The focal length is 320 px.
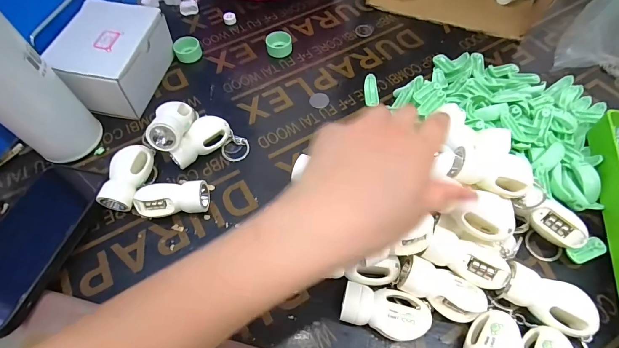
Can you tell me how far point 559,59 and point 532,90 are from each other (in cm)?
6.0

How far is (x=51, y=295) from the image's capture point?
0.882 feet

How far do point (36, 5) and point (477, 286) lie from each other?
1.678 ft

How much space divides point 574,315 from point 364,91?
0.915 ft

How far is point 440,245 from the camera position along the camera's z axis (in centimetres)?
26.1

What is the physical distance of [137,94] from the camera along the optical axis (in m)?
0.36

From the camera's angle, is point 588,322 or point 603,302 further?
point 603,302

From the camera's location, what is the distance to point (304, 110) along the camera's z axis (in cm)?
37.6

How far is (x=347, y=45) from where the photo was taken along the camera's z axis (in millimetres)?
433

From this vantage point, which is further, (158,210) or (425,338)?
(158,210)

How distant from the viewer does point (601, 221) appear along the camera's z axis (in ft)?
0.94

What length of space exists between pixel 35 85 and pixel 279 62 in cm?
25.5

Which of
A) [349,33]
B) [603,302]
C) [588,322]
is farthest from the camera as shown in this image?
[349,33]

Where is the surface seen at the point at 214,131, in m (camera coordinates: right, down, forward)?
(-0.099, -0.044, 0.338)

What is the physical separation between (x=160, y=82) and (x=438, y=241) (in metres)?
0.36

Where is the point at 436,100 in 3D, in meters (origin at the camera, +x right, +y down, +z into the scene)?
(0.135, -0.079, 0.344)

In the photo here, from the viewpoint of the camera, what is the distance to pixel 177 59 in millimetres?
425

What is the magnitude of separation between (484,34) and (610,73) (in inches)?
5.93

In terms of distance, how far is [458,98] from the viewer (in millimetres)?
354

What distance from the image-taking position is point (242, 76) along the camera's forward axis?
1.340 ft

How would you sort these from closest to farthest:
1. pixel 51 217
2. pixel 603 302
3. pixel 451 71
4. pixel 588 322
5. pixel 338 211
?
1. pixel 338 211
2. pixel 588 322
3. pixel 603 302
4. pixel 51 217
5. pixel 451 71

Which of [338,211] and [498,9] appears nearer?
[338,211]

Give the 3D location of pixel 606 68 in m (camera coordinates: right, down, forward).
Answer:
(0.361, -0.128, 0.392)
